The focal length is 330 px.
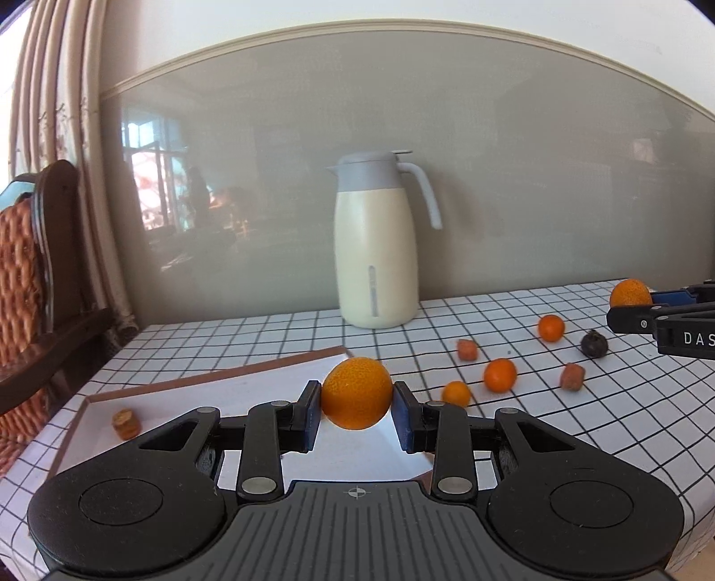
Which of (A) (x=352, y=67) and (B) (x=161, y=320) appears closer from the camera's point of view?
(A) (x=352, y=67)

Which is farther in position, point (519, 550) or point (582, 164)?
point (582, 164)

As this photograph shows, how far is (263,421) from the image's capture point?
8.8 cm

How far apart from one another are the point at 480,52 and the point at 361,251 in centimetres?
50.7

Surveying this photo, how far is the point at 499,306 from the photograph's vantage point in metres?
0.581

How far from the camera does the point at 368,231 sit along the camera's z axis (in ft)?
1.614

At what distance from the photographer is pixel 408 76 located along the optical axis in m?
0.529

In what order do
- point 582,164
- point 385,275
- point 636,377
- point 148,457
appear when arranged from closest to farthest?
point 148,457, point 636,377, point 385,275, point 582,164

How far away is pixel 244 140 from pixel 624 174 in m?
0.890

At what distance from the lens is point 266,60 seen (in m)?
0.507

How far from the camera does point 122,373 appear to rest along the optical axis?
17.72 inches

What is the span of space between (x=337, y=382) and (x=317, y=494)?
0.081 m

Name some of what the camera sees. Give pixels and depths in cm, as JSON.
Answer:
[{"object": "cream thermal jug", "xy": [378, 241], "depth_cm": 49.5}, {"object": "shallow brown-rimmed tray", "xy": [209, 378], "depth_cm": 35.2}]

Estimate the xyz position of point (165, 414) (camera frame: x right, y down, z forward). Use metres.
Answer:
(-0.229, 0.125, 0.338)

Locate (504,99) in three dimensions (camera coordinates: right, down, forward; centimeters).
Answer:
(30.4, -43.0, 54.2)

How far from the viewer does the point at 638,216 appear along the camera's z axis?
62.4 cm

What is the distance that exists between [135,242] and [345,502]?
2.532 feet

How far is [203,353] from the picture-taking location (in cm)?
50.5
